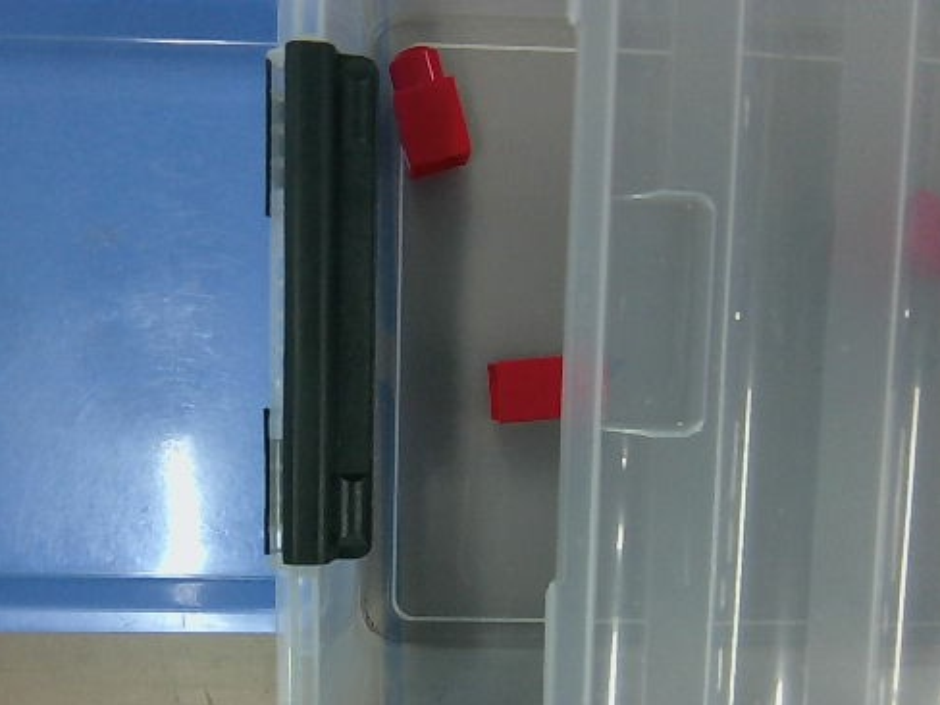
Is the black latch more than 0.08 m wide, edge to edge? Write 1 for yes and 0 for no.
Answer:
0
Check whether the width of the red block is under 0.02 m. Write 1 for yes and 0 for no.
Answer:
0
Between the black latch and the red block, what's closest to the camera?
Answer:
black latch
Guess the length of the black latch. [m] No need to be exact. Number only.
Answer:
0.18
